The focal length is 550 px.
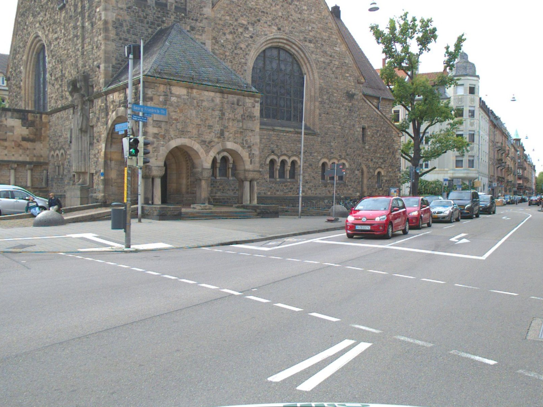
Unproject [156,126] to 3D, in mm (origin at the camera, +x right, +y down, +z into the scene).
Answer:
(-5727, -3707, 27713)

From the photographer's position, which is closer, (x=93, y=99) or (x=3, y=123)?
(x=93, y=99)

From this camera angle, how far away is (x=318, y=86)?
1729 inches

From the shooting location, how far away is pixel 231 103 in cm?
3045

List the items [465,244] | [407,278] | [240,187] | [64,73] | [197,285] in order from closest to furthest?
[197,285] < [407,278] < [465,244] < [240,187] < [64,73]

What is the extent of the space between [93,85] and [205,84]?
25.5 ft

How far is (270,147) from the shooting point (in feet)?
135

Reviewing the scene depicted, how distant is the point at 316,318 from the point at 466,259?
7.72 metres

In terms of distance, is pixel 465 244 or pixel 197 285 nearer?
pixel 197 285

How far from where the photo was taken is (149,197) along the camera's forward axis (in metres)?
27.7

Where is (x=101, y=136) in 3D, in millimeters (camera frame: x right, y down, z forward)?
(-9792, -3685, 32094)

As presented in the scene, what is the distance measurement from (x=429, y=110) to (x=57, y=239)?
5768cm

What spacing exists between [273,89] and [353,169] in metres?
9.82

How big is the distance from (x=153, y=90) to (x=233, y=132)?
5.03 meters

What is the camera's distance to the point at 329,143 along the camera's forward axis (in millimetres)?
44707

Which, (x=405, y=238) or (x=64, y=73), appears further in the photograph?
(x=64, y=73)

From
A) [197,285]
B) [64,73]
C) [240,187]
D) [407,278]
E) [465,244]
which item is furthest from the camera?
[64,73]

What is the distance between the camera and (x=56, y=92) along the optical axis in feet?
126

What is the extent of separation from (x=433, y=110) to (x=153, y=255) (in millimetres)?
59400

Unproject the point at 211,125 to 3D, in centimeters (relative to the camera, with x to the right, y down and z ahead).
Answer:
(-319, -399, 2967)

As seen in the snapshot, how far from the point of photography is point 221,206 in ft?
116

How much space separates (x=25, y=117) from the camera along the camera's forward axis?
38.8 meters

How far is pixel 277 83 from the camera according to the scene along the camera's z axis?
4225 centimetres
